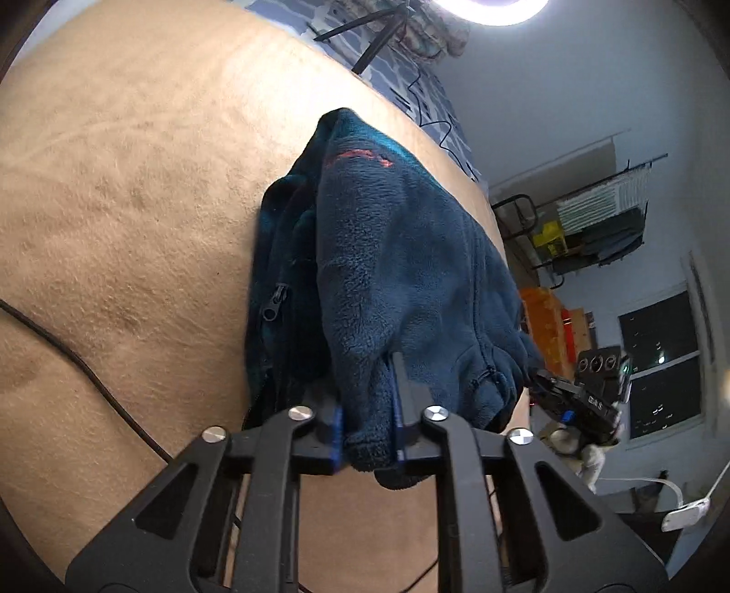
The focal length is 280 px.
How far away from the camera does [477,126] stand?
172.3cm

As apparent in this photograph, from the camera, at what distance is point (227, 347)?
0.539 ft

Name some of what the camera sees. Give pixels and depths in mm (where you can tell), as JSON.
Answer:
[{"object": "bed", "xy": [114, 183]}, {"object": "fleece jacket", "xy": [401, 274], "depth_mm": 120}]

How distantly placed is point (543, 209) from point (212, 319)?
260.6 cm

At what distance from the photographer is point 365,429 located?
81 millimetres

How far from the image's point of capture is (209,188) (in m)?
0.179

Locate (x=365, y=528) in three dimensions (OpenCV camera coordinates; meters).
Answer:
(-0.001, 0.219, 0.186)

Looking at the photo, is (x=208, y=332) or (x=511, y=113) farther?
(x=511, y=113)

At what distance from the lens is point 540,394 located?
0.221 meters

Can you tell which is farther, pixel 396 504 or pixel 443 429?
pixel 396 504

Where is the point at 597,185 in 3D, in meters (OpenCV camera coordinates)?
(1.843, -0.817, 1.562)

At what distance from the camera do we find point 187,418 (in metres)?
0.131

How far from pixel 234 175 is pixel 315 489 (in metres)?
0.257

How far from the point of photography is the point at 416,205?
136mm

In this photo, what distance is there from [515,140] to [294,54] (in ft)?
7.117

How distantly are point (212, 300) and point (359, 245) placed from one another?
117 mm

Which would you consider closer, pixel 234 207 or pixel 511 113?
pixel 234 207

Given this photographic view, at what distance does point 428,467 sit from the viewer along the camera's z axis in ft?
0.211
